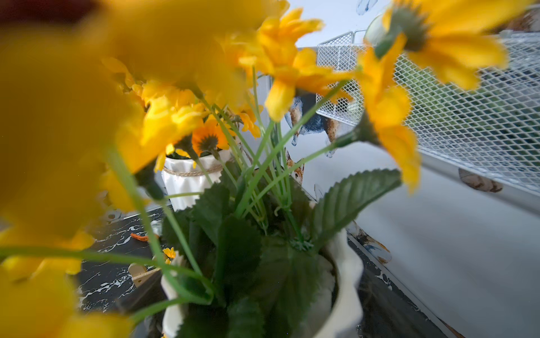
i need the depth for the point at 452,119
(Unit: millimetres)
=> around 193 mm
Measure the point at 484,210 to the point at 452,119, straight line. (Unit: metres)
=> around 0.192 m
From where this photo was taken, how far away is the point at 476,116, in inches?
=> around 7.0 in
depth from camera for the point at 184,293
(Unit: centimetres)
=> around 7.1 cm
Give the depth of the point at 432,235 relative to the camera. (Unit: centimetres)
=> around 35.5 cm
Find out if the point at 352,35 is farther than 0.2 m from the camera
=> yes
